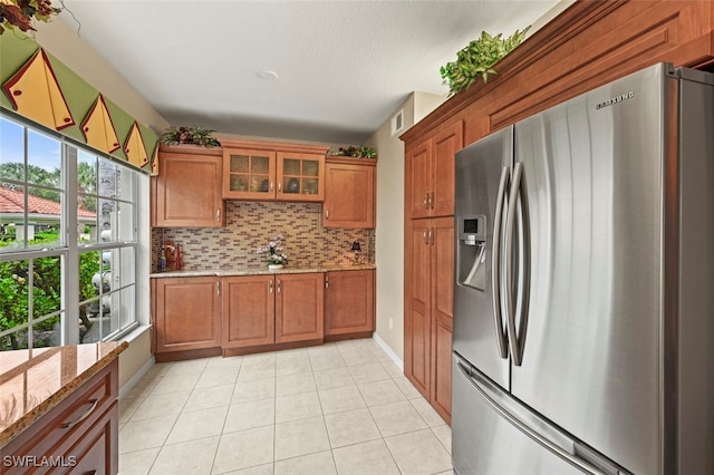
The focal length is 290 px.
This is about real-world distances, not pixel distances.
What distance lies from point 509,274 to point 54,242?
102 inches

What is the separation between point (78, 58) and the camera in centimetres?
192

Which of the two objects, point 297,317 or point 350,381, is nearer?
point 350,381

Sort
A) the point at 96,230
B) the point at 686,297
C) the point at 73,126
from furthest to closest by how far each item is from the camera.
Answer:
the point at 96,230, the point at 73,126, the point at 686,297

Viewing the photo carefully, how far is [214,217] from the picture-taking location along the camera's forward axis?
3232mm

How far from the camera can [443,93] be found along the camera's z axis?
2699 mm

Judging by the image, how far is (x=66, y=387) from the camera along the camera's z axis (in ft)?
2.91

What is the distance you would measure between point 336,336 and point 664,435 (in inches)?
122

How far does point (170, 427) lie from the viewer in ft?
6.61

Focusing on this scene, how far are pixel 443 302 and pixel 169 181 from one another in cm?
296

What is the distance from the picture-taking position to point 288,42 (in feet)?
6.49

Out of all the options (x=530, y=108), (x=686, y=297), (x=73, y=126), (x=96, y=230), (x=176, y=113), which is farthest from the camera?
(x=176, y=113)

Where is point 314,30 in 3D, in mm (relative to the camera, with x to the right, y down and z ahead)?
(-273, -1314, 1867)

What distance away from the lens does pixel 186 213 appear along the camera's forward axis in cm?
314

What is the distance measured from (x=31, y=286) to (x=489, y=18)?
3095 mm

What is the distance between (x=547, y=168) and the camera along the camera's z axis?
1015 mm

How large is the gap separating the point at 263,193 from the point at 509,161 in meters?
2.76

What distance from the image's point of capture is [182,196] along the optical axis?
312 centimetres

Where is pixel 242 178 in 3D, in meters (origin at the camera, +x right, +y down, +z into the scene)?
(-1.28, -0.66, 3.30)

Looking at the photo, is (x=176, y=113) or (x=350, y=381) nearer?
(x=350, y=381)

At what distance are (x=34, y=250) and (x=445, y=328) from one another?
254 centimetres

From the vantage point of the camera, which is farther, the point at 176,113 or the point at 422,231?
the point at 176,113

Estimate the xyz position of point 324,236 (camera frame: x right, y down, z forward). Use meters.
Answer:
(-0.44, -0.01, 3.94)
